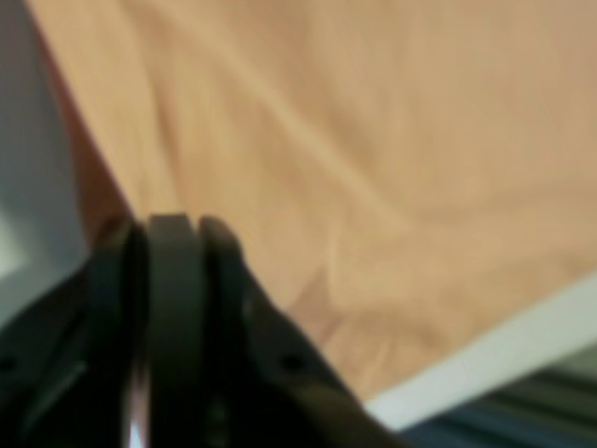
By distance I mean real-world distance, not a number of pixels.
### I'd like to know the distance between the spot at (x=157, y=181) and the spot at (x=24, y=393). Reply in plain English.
Close to 5.6 cm.

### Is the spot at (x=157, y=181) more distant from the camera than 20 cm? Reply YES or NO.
NO

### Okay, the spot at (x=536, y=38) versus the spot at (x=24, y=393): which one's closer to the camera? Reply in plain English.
It looks like the spot at (x=24, y=393) is nearer.

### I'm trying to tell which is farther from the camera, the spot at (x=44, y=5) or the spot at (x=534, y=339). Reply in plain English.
The spot at (x=534, y=339) is the more distant one.

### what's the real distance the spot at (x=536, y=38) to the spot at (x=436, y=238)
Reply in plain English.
Around 5.4 cm.

